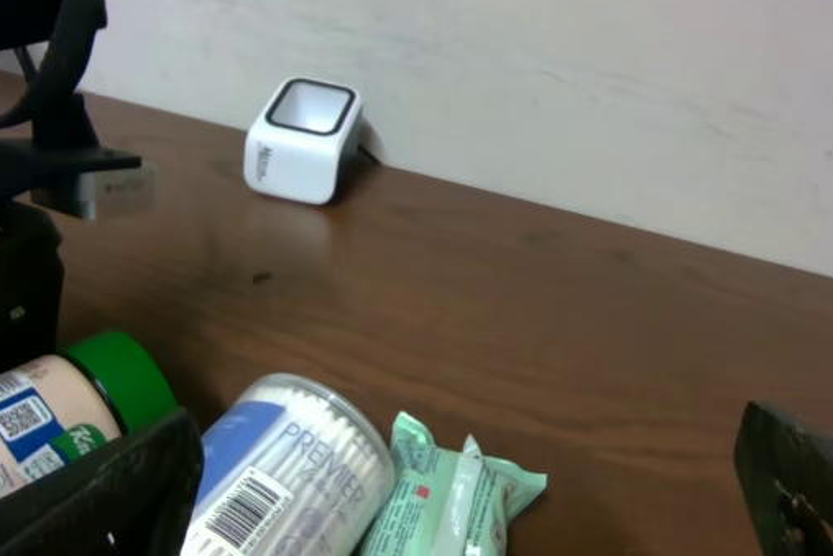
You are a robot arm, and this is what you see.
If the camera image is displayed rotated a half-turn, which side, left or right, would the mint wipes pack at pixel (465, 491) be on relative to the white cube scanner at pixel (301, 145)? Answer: Left
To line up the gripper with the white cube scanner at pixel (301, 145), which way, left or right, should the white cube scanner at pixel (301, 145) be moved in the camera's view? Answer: Right
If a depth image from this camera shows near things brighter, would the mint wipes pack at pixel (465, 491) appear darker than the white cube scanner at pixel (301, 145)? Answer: No
